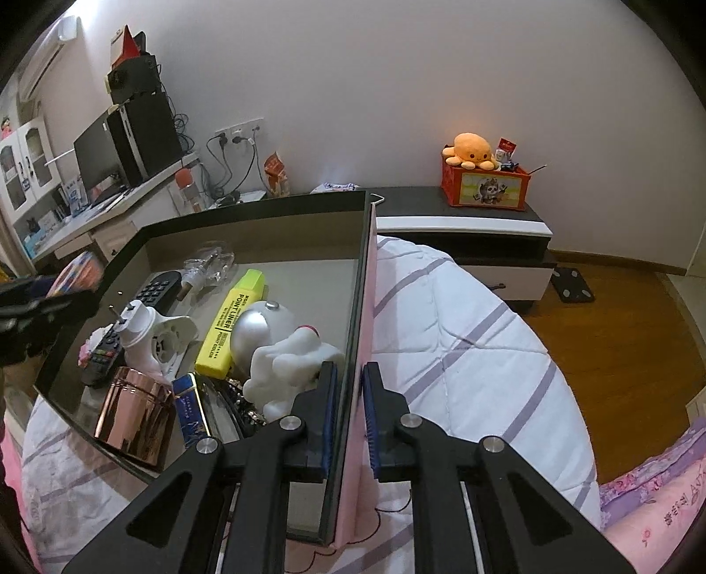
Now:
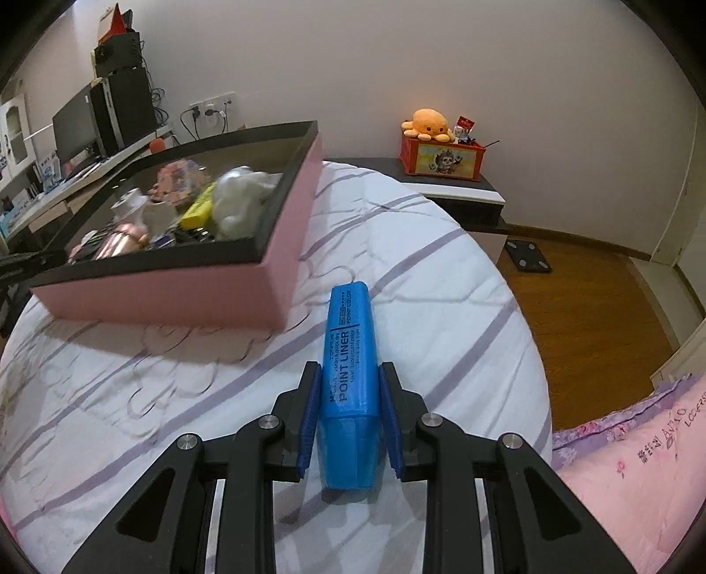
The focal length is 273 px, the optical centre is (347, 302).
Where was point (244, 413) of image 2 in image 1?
out of view
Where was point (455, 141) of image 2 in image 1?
[498, 168]
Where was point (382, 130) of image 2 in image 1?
[420, 153]
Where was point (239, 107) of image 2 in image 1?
[268, 132]
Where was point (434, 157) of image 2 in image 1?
[478, 187]
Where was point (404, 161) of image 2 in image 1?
[447, 190]
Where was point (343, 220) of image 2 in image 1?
[412, 373]
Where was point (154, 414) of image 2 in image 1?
out of view
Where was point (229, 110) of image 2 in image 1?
[257, 137]
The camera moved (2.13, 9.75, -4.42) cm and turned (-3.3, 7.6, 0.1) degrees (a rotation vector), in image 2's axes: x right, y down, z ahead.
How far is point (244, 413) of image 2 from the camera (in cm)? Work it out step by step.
In image 1: out of view, so can't triangulate
Depth by eye ≈ 11.1 cm
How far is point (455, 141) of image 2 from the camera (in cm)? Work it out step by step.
In image 1: (498, 168)
Lens distortion: too large to triangulate
Depth by eye ≈ 91.0 cm
